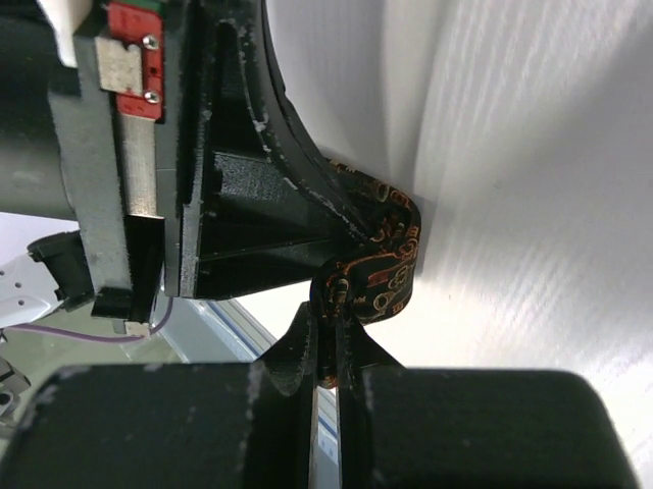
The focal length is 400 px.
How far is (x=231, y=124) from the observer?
0.350 feet

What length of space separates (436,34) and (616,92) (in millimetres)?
58

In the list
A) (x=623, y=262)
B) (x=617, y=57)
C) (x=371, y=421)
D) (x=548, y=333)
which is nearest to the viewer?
(x=371, y=421)

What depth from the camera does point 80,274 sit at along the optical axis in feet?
1.464

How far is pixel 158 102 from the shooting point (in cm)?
8.3

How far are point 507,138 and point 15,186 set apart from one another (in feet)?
0.476

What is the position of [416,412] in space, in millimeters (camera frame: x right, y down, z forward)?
(7, 14, 34)

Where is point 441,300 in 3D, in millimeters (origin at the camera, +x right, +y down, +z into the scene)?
(55, 25, 202)

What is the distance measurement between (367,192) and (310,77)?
6.2 centimetres

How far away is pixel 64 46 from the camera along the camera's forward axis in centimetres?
7.7

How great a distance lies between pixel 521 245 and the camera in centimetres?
15.1

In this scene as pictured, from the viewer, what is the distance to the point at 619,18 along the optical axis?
9.6 cm

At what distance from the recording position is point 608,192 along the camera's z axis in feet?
0.390

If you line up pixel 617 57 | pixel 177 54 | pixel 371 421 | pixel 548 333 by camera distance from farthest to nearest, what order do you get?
pixel 548 333 > pixel 617 57 > pixel 177 54 > pixel 371 421

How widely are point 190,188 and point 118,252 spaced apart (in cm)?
2.7

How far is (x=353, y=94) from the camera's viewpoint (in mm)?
173

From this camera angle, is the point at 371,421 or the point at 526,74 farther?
the point at 526,74

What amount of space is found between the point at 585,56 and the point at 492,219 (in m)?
0.064

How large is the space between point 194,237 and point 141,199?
0.025 metres

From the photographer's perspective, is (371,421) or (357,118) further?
(357,118)

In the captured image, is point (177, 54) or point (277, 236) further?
point (277, 236)

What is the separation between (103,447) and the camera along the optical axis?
32 mm

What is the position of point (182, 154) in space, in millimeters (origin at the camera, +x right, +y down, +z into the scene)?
(-36, -23, 96)
